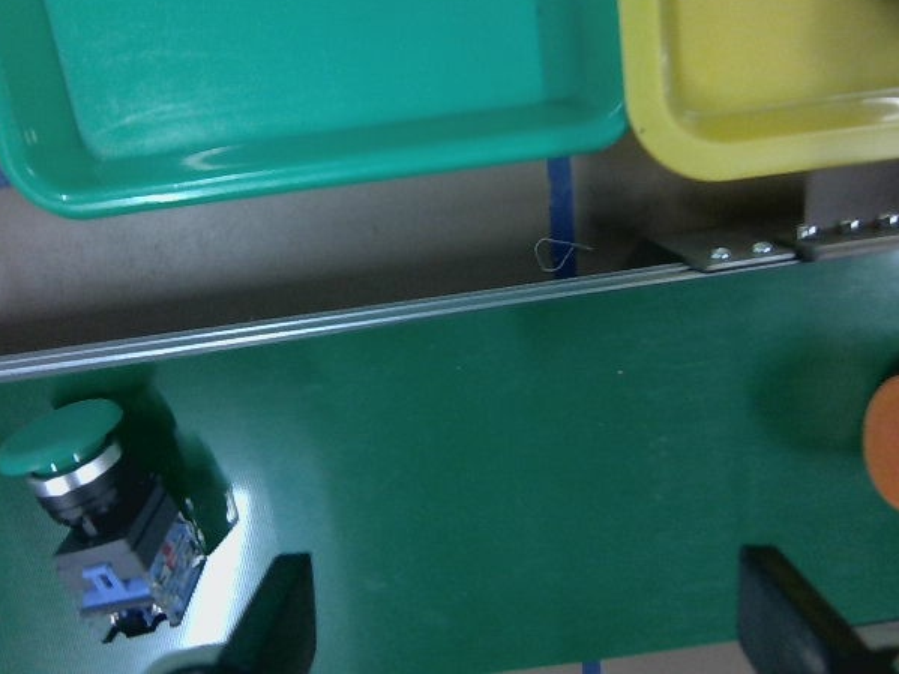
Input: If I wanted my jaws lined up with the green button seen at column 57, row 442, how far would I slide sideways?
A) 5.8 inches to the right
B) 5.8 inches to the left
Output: B) 5.8 inches to the left
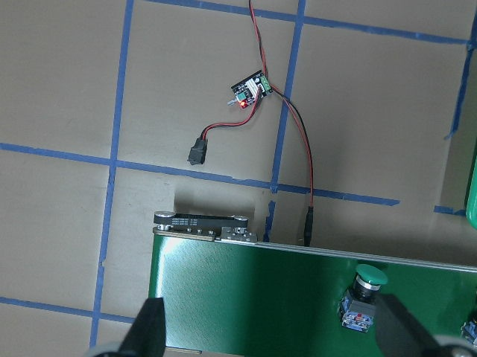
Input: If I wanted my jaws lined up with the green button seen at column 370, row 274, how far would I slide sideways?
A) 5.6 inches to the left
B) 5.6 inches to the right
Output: B) 5.6 inches to the right
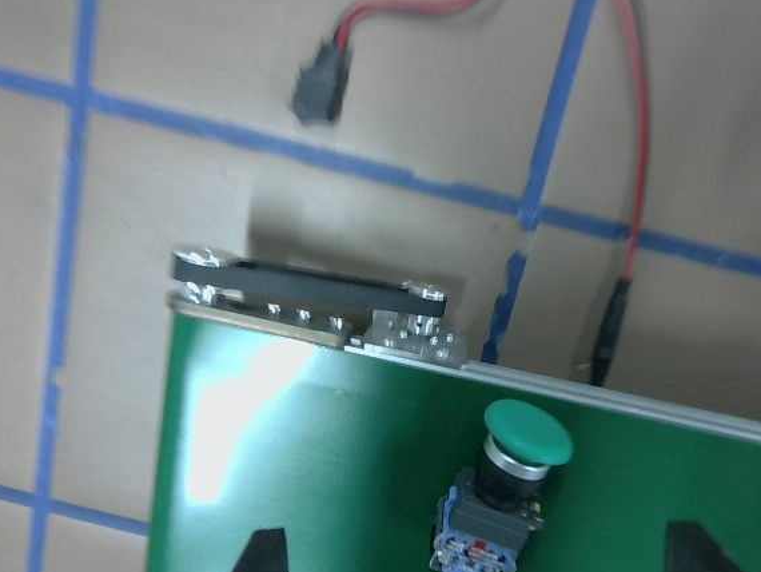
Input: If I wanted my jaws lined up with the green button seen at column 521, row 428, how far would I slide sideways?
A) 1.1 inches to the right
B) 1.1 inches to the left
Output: A) 1.1 inches to the right
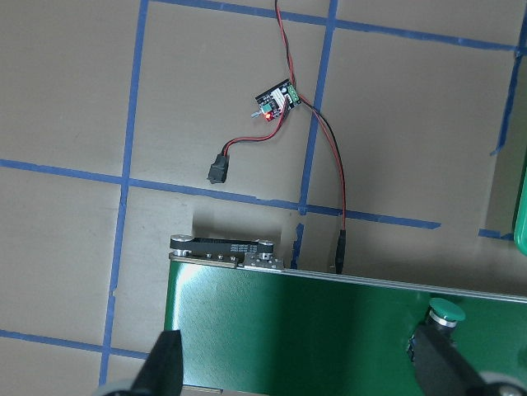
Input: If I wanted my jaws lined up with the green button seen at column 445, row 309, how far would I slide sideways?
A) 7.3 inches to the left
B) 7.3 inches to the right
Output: B) 7.3 inches to the right
